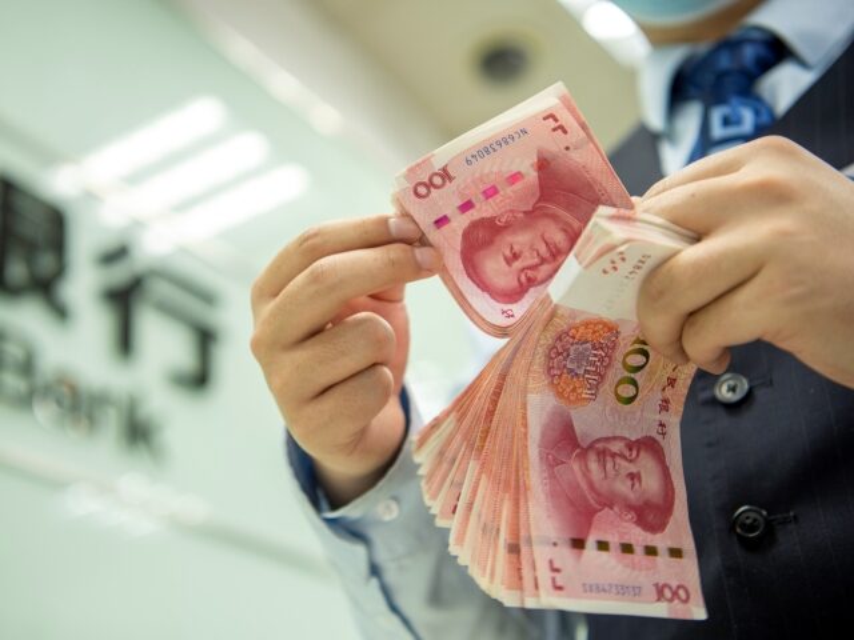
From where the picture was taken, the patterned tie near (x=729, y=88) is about 81.6cm away.
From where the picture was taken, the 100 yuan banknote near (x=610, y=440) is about 60.4cm away.
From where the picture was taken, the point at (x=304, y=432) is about 64.3cm away.
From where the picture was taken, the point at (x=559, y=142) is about 61.5cm away.
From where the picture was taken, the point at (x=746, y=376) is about 68.1cm away.
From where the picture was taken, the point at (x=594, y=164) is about 61.2cm away.
